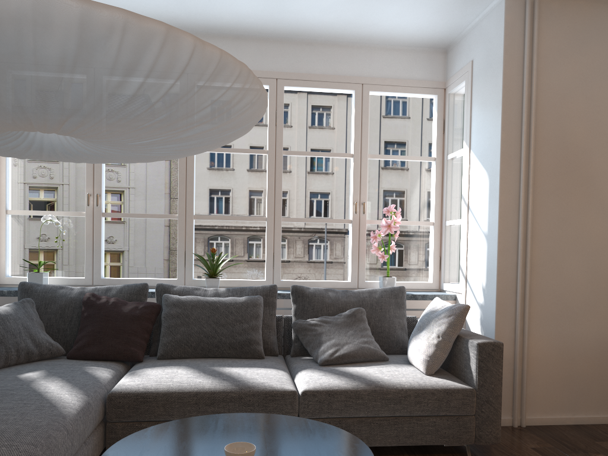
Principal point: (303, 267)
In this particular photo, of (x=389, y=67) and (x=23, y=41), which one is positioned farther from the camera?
(x=389, y=67)

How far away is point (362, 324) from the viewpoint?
3445 millimetres

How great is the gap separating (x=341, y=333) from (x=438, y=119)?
6.84ft

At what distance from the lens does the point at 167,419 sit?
2614mm

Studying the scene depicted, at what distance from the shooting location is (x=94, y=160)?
6.63ft

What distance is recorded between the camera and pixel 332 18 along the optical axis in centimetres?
376

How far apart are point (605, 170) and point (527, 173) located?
0.55 meters

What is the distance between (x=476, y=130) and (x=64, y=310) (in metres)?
3.04

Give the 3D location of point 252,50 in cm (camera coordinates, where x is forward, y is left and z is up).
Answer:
(411, 40, 170)

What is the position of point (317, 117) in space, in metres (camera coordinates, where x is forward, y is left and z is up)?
(57.23, -1.52, 16.31)

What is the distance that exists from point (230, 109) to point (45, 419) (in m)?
1.42

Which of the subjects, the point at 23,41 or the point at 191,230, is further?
the point at 191,230

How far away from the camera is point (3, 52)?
113 cm

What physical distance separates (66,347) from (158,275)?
57.0m

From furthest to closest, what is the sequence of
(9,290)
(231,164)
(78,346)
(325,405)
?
1. (231,164)
2. (9,290)
3. (78,346)
4. (325,405)

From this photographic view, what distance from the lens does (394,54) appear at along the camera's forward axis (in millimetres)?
4246

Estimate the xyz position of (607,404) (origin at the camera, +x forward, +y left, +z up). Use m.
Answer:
(3.53, -2.04, -0.92)

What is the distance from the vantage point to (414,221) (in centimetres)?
432

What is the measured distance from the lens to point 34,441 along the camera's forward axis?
1.86m

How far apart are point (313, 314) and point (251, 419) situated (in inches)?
62.2

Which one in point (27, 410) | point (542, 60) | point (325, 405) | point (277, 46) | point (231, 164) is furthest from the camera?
point (231, 164)

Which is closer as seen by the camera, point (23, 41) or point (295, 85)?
point (23, 41)

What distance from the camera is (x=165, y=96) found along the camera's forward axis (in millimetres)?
1385
